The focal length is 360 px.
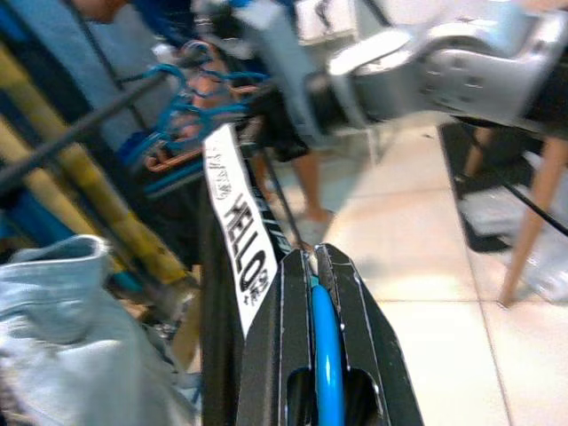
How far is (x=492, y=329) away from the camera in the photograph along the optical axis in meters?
0.954

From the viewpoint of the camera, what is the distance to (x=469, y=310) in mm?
1011

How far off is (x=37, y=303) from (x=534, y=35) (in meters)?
0.399

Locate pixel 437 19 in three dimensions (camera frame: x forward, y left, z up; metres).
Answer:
(0.207, -0.087, 0.111)

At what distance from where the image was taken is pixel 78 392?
280 mm

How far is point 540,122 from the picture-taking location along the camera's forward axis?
0.202 metres

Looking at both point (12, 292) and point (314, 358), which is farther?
point (12, 292)

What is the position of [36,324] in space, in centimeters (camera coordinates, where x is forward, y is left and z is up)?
(29.7, 20.8, -9.4)

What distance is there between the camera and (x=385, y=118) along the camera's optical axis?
0.829ft

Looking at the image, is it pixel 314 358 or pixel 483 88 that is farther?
pixel 483 88

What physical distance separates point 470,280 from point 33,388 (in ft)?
3.608

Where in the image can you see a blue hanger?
(326, 356)

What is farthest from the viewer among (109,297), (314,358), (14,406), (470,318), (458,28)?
(470,318)

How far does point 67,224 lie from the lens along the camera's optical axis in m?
0.446

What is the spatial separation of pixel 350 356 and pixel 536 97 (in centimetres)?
19.6

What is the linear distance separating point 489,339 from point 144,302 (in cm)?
86.8

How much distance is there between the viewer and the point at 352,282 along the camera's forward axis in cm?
8.5

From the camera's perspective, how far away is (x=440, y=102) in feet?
0.734
